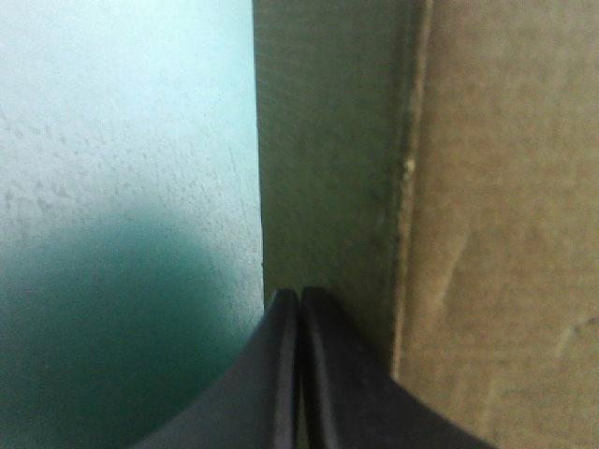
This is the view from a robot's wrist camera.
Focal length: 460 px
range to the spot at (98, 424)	0.291 meters
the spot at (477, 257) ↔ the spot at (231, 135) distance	0.354 meters
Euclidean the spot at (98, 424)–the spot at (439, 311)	0.277 meters
